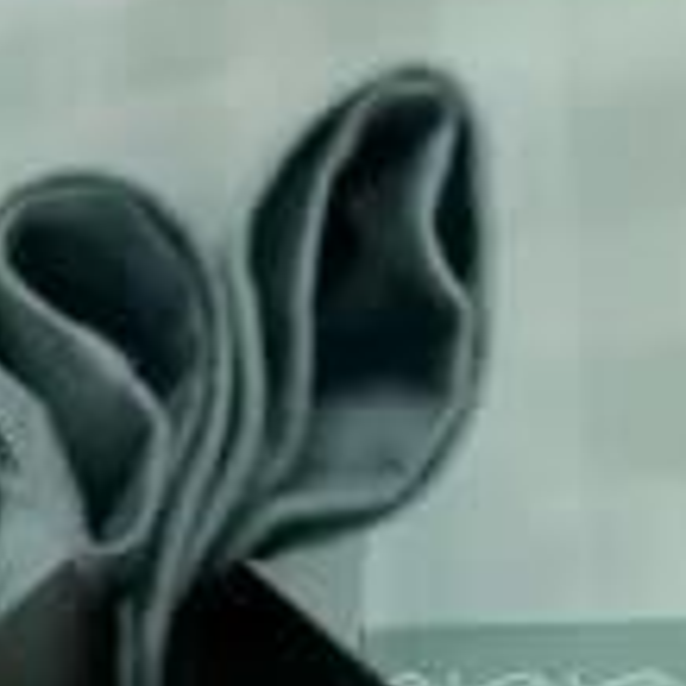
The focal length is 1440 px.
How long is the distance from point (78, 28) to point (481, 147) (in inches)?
6.44

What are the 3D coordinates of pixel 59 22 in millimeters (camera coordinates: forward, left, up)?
(528, 105, 120)

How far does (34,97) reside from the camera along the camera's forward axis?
525 millimetres

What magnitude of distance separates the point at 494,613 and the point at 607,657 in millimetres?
33

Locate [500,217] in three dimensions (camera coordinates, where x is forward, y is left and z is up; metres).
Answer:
(0.452, -0.048, 0.039)

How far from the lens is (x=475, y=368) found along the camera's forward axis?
1.464ft

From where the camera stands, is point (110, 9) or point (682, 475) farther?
point (110, 9)

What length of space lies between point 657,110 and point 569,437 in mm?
100

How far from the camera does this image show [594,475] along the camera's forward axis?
1.400 ft

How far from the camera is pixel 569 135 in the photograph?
0.449m

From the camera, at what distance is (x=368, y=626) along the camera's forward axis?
443mm

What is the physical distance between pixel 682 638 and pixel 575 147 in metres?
0.145

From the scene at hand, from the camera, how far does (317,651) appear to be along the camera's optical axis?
0.154 m

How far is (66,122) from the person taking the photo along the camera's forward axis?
1.696 feet

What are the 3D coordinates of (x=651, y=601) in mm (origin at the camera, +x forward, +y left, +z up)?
(415, -83, -70)

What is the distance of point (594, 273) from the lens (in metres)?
0.438

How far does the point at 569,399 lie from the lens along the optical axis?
43.4 centimetres

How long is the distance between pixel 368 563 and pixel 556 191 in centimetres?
12.6

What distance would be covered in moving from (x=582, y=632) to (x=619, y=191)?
128 mm
